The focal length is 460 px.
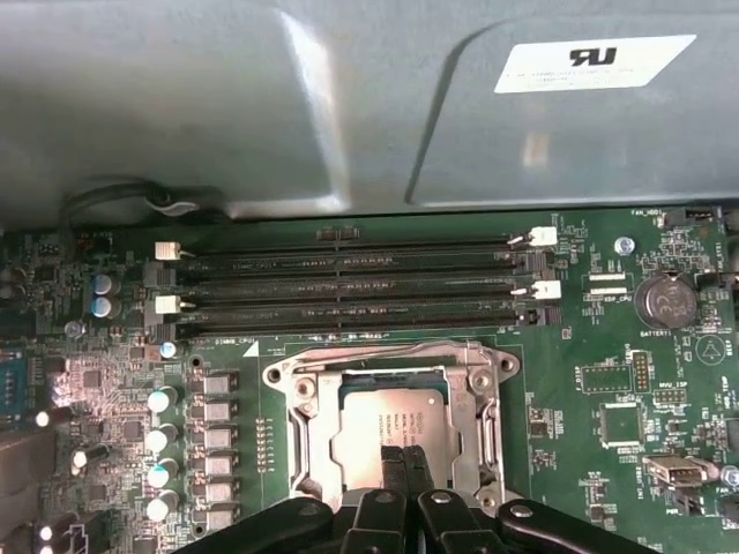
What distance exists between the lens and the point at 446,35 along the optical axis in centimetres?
7.3

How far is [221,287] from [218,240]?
20 mm

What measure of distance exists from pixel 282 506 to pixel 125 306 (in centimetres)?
12.5

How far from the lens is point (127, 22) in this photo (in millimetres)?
72

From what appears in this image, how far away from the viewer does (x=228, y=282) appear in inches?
7.28

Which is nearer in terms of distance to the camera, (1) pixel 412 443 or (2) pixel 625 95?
(2) pixel 625 95

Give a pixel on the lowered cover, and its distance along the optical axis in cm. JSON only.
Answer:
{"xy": [394, 371], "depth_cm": 17.9}

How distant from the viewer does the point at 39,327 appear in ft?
0.612

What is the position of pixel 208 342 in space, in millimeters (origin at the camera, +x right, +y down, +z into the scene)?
(-66, 24, 186)

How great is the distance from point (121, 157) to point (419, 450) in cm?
12.9

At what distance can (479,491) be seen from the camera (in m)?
0.175

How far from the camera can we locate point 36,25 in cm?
7.3

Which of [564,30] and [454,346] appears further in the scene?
[454,346]

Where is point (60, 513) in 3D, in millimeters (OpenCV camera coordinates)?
(-124, 92, 181)

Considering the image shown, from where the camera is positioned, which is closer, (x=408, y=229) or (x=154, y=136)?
(x=154, y=136)

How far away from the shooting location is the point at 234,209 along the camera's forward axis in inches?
7.31

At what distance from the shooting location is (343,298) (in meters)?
0.184

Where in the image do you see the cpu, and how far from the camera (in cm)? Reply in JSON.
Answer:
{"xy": [387, 428], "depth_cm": 17.5}

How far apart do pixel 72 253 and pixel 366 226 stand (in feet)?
0.365
